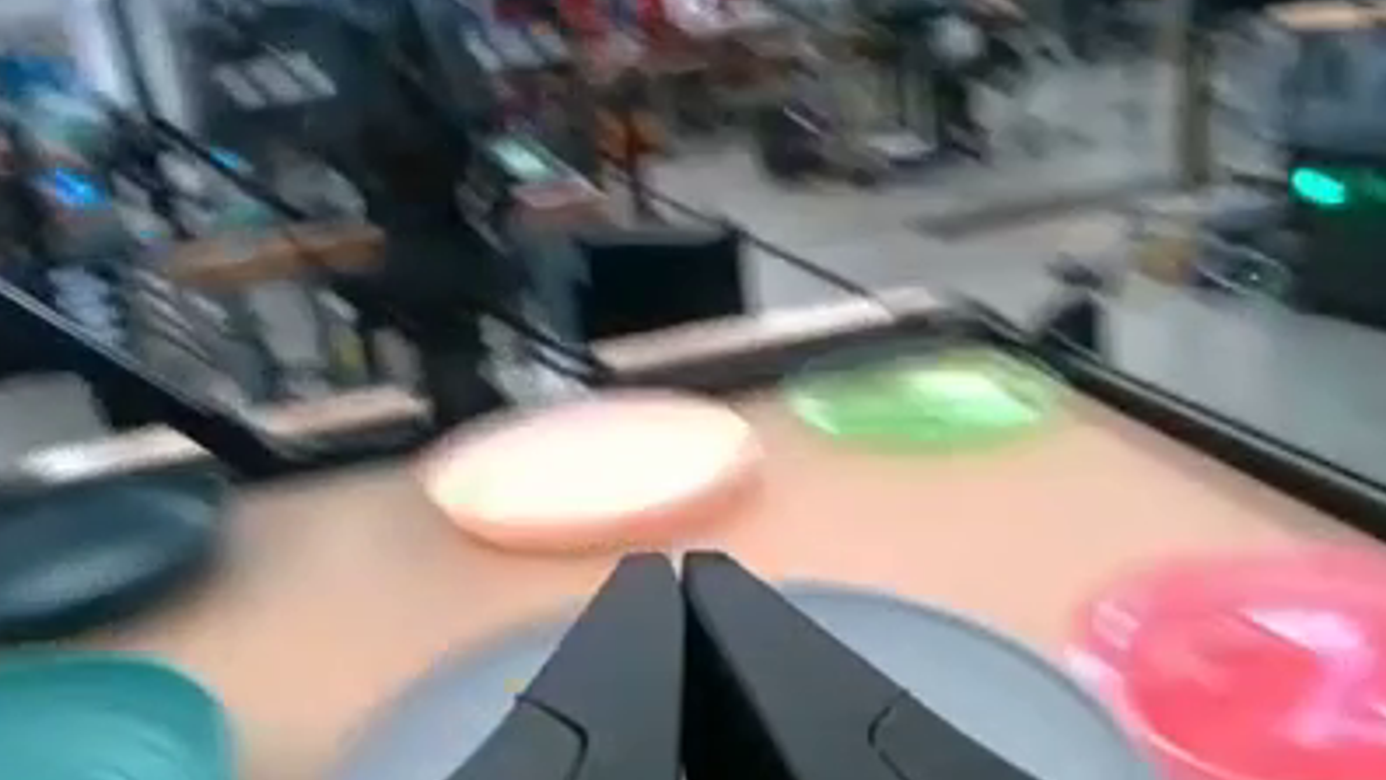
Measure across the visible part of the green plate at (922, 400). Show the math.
True size ≈ 15.1 cm
Edge pixels: (797, 410), (1055, 394)
Size in pixels = √((1055 − 797)² + (410 − 394)²) = 258 px
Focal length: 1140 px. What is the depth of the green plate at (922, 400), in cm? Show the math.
Depth = focal length × true size / size in pixels = 1140 × 15.1 / 258 = 66.7 cm
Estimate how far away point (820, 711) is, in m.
0.074
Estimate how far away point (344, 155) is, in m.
0.608
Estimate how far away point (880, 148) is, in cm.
464.3
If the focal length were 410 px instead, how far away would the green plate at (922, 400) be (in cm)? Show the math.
Depth = focal length × true size / size in pixels = 410 × 15.1 / 258 = 24.0 cm
